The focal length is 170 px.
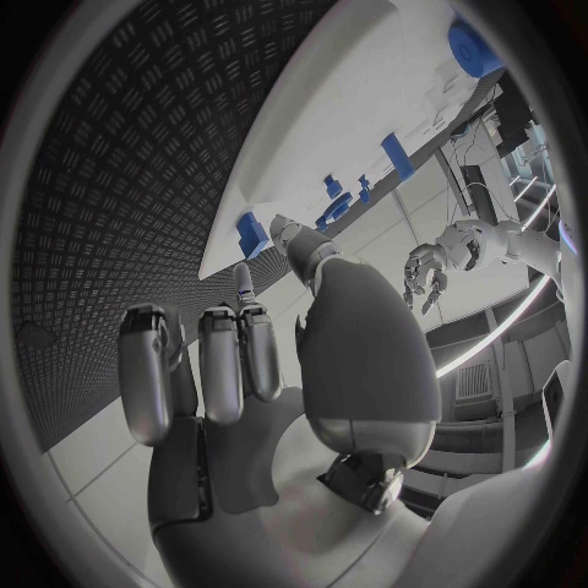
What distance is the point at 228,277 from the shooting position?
0.876 ft

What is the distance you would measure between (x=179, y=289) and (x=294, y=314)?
5.521 feet

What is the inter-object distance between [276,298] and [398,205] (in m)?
1.485

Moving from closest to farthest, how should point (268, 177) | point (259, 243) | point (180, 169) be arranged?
point (180, 169), point (268, 177), point (259, 243)

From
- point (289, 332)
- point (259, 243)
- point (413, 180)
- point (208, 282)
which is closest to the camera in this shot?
point (259, 243)

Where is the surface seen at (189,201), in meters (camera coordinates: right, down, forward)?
(-0.060, -0.045, 0.083)

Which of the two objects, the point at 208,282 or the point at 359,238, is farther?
the point at 359,238

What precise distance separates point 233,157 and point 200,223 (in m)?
0.049

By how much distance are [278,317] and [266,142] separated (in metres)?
1.836

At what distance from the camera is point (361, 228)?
1.535 meters

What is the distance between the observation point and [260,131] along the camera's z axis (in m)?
0.066

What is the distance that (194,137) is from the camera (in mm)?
53

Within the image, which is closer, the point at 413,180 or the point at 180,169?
the point at 180,169

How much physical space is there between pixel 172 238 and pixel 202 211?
2.7 cm

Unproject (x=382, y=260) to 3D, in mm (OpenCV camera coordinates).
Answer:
(951, -276, 1511)

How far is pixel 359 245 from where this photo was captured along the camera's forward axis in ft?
5.341

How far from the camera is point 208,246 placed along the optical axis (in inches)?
5.37

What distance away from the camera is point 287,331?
6.028 ft

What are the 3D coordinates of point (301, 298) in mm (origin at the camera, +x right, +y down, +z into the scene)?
(142, 36, 1826)

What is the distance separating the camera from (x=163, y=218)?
0.077 m

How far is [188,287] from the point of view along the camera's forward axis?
181 mm

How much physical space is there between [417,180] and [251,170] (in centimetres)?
160.3

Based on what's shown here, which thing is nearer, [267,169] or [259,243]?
[267,169]
